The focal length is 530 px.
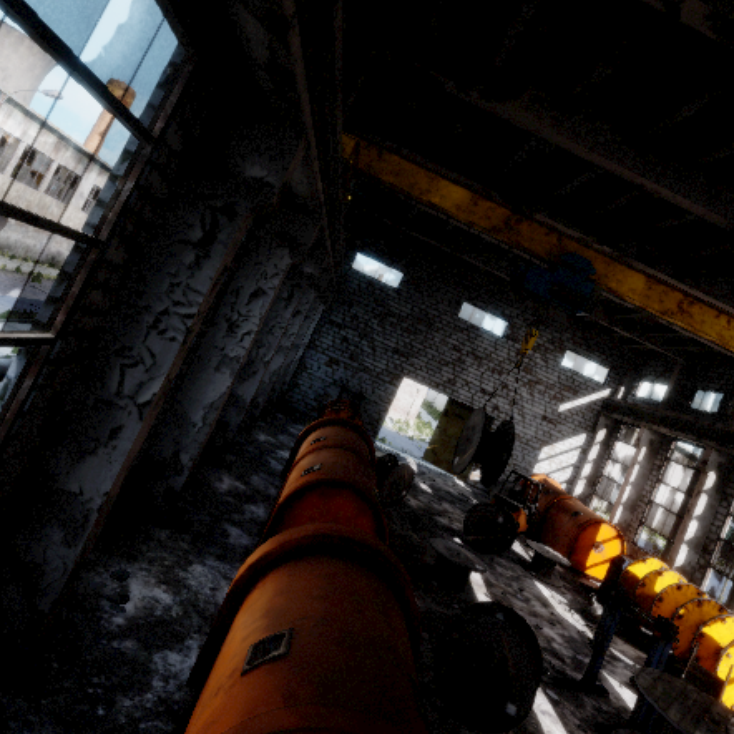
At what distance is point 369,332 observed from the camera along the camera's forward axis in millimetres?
28497

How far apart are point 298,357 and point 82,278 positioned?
2304 centimetres

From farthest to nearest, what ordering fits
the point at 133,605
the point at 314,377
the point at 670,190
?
the point at 314,377
the point at 670,190
the point at 133,605

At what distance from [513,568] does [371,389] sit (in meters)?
13.1

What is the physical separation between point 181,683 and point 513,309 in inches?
987

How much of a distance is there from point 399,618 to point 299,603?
1281mm

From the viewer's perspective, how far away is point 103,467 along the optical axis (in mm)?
5907

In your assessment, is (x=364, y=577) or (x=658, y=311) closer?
(x=364, y=577)

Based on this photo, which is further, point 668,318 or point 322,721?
point 668,318

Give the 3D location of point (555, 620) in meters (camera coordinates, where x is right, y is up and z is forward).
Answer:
(5.09, -6.65, 14.71)

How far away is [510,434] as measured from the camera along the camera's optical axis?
38.3ft

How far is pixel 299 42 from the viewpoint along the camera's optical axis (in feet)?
13.8

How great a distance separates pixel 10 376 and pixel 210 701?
332 cm

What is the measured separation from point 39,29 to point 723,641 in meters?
17.9

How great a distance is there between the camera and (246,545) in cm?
1126

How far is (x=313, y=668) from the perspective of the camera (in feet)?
14.8

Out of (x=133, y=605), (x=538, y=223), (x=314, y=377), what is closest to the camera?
(x=133, y=605)

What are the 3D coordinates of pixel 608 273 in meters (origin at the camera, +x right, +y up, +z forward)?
(5.66, 2.22, 11.87)

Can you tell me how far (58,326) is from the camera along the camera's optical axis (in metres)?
5.02

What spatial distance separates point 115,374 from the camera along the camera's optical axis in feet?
19.2

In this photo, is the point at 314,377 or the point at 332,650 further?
the point at 314,377

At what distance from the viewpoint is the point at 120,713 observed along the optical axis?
628cm

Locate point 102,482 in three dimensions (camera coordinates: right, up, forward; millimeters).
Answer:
(-2736, -1155, 5918)
